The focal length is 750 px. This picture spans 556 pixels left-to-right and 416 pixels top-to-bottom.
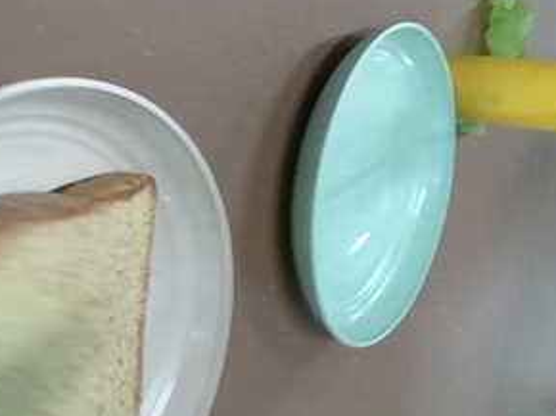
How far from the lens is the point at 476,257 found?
0.75m

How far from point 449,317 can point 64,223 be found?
521 millimetres

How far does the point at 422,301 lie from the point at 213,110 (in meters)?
0.35

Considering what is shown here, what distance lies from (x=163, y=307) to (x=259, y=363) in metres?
0.12

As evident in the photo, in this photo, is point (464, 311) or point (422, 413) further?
point (464, 311)

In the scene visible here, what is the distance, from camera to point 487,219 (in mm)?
766

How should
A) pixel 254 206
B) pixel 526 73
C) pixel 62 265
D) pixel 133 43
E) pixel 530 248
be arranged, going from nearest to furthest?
pixel 62 265
pixel 133 43
pixel 254 206
pixel 526 73
pixel 530 248

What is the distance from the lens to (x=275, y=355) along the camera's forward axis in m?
0.44

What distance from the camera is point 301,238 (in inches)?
16.13

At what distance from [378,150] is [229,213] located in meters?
0.16

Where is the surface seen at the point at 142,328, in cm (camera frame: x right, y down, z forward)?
(-5.4, 4.8, 29.4)

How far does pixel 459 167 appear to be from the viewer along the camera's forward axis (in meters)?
0.66

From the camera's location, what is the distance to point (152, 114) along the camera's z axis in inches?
10.96

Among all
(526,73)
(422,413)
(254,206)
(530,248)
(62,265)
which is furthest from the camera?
(530,248)

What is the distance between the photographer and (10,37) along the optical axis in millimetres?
241

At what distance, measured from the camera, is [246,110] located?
370mm

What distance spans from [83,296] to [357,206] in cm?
25.6

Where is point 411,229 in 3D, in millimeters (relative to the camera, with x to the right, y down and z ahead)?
(94, 15, 551)

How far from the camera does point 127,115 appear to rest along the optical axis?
0.900 ft

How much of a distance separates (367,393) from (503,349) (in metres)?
0.40

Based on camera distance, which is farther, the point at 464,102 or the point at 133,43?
the point at 464,102

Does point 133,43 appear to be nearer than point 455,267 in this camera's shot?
Yes

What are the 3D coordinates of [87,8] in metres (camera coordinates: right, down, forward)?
(-0.071, -0.074, 0.268)
